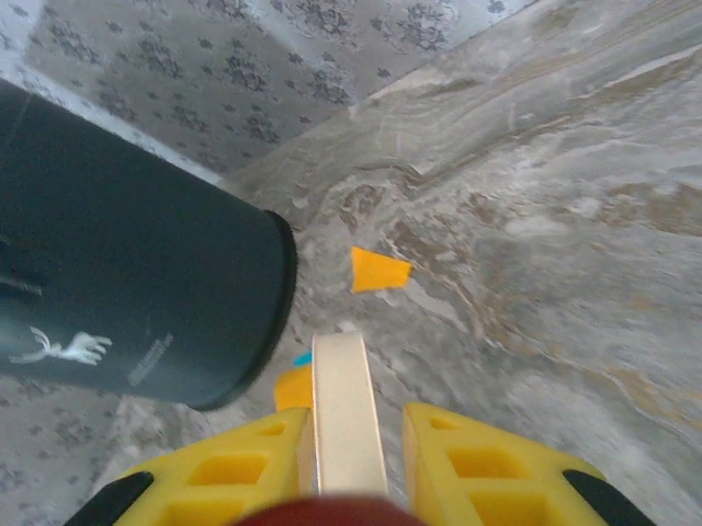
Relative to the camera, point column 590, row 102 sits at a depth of 0.272 metres.
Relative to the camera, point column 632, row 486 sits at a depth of 0.191 metres.
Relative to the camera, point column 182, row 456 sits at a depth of 0.070 metres.
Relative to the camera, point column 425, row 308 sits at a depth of 0.304 metres.
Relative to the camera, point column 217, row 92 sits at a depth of 0.470 metres.
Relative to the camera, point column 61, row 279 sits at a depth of 0.290 metres.
